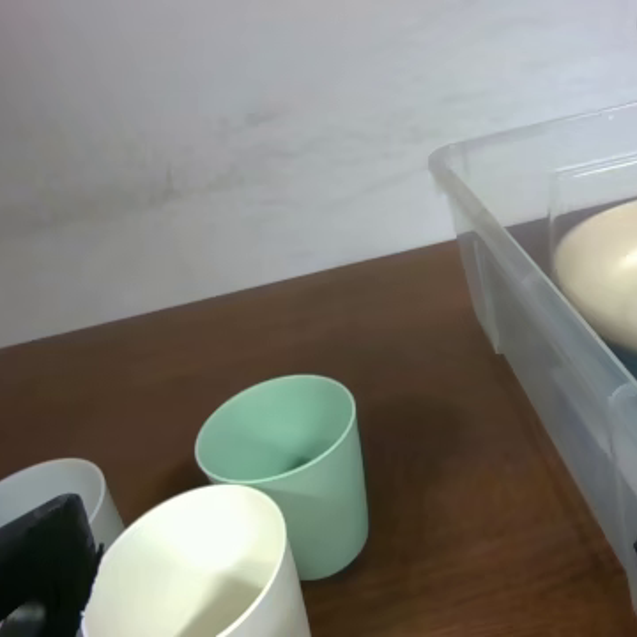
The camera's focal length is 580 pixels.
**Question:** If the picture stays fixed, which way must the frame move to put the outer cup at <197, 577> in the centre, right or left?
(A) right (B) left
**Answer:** B

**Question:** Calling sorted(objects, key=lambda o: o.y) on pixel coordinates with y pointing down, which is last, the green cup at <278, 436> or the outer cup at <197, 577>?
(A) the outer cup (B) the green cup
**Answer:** A

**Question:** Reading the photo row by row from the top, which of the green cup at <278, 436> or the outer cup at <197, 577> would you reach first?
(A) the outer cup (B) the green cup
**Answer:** B

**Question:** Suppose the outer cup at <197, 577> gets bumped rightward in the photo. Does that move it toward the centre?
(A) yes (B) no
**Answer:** A

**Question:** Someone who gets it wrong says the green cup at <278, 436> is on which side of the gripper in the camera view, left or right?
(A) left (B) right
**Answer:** B

